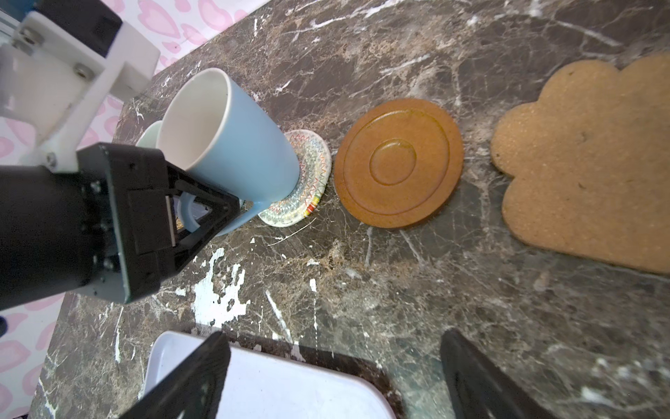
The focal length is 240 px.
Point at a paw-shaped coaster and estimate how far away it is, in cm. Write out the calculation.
Location: (588, 174)
Opposite edges: (580, 61), (580, 256)
Apparent span = 256 - 61 = 195 px
True span ≈ 12.1 cm
Depth = focal length · true span / apparent span = 240 · 12.1 / 195 = 14.9 cm
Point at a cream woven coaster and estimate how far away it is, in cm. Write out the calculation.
Location: (308, 188)
Opposite edges: (284, 227), (314, 132)
Apparent span = √((314 - 284)² + (227 - 132)²) = 100 px
True span ≈ 10.1 cm
Depth = focal length · true span / apparent span = 240 · 10.1 / 100 = 24.2 cm
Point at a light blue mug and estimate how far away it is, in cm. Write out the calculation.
Location: (231, 145)
Opposite edges: (189, 172), (268, 116)
Apparent span = √((268 - 189)² + (172 - 116)²) = 97 px
True span ≈ 7.3 cm
Depth = focal length · true span / apparent span = 240 · 7.3 / 97 = 18.1 cm
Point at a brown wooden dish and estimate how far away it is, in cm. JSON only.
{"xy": [399, 163], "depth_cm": 20.0}
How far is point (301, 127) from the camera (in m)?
0.277
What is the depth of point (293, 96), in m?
0.297
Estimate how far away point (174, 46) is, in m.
0.520
